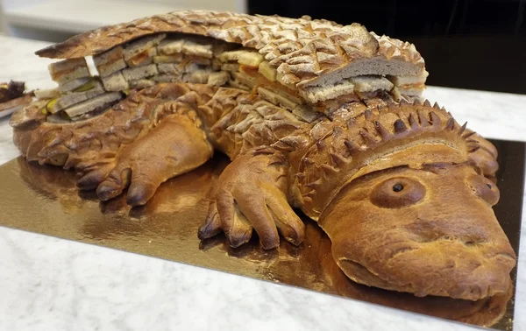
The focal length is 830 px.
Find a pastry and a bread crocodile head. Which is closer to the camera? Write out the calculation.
Pastry: at (280, 141), depth ~ 71.6 cm
Bread crocodile head: at (422, 232), depth ~ 62.0 cm
Comparison: 62.0 < 71.6
Answer: bread crocodile head
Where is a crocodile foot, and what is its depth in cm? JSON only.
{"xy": [150, 160], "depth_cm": 76.2}
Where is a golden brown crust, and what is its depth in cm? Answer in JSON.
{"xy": [260, 34], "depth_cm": 77.5}
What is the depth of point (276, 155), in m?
0.719
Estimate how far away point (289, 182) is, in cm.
71.3
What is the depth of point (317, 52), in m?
0.706
